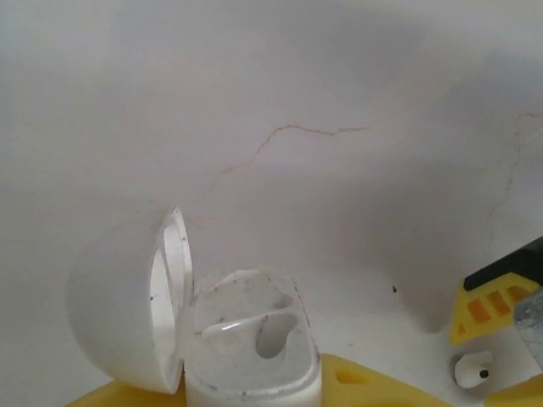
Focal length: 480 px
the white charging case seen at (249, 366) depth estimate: 0.067 m
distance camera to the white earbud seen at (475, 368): 0.249 m
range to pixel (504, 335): 0.279 m
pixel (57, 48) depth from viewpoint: 0.246 m
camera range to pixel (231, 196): 0.246 m
